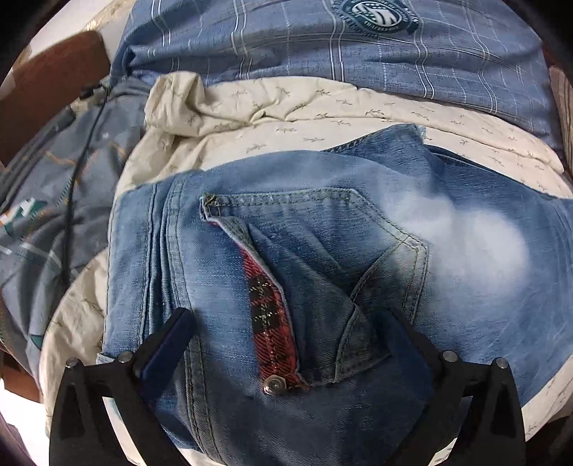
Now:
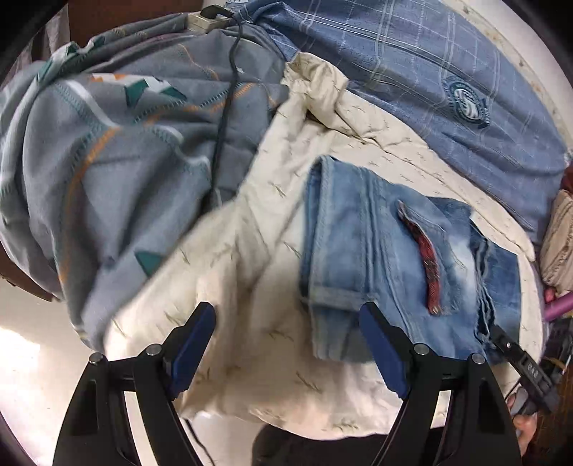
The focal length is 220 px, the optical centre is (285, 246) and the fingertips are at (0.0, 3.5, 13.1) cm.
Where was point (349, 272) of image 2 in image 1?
[125, 334]
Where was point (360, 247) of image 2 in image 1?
[139, 296]
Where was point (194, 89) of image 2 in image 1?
[52, 191]
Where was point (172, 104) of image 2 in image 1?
[32, 219]
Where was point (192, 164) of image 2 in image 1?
[47, 260]
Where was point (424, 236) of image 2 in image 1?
[237, 240]
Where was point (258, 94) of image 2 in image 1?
[102, 158]
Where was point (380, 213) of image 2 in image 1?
[169, 235]
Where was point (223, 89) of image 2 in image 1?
[70, 176]
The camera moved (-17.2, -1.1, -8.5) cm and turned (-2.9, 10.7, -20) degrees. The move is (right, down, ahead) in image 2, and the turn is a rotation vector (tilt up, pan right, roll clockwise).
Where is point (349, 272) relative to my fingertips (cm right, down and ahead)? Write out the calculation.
Same point in image 1: (125, 334)
Lens distortion: too large to triangulate
Estimated depth ~ 16.2 cm
Right of the camera = (x - centre x) * depth / focal length = (349 - 285) * 16.2 / 220 = 4.7 cm
Down from the camera = (y - centre y) * depth / focal length = (272 - 246) * 16.2 / 220 = 1.9 cm
Offset = (right, down, depth) - fingertips = (4.7, 1.9, 16.2) - (0.0, 3.5, 13.1) = (4.7, -1.6, 3.1) cm
Between the fingers? no
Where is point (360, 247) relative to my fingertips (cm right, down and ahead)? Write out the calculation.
Same point in image 1: (139, 296)
Lens distortion: too large to triangulate
Estimated depth ~ 17.3 cm
Right of the camera ~ 6.1 cm
Down from the camera ~ 0.1 cm
Offset = (right, down, depth) - fingertips = (6.1, 0.1, 17.3) - (0.0, 3.5, 13.1) = (6.1, -3.4, 4.2) cm
Between the fingers? no
